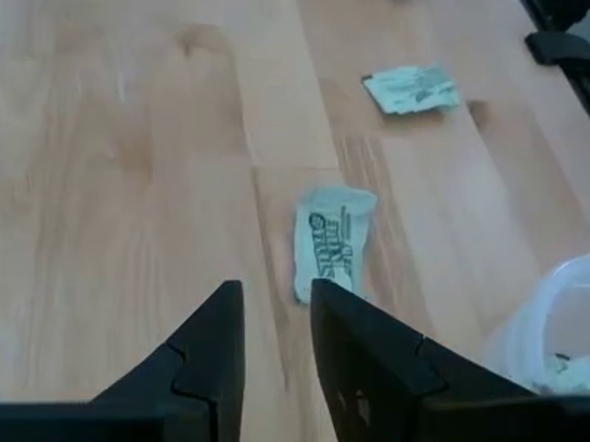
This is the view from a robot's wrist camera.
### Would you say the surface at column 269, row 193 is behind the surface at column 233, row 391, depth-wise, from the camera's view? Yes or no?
yes

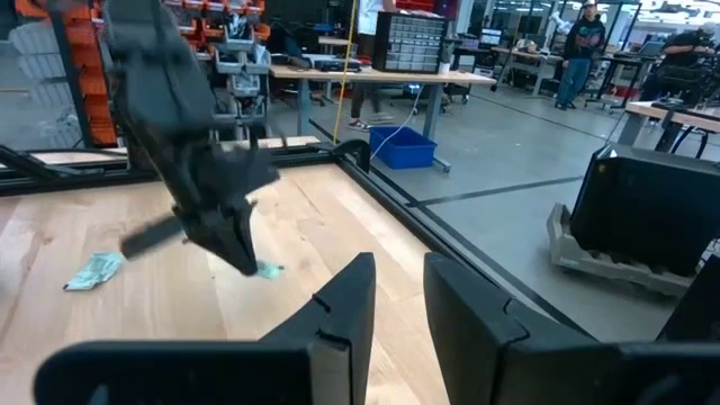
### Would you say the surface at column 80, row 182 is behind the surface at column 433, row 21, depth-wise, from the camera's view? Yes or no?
no

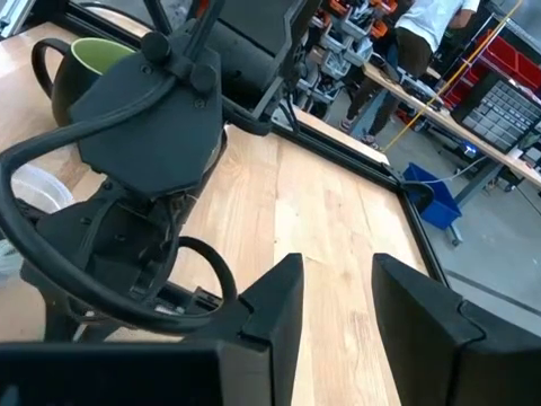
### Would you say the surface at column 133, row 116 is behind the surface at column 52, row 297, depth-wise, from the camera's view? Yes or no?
no

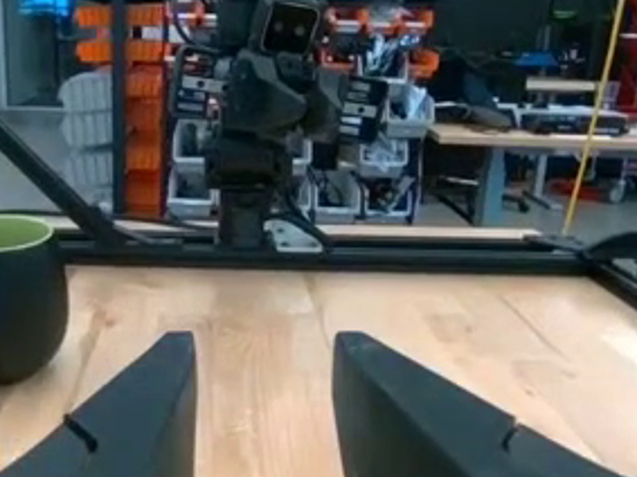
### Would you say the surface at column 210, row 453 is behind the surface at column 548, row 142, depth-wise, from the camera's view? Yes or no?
no

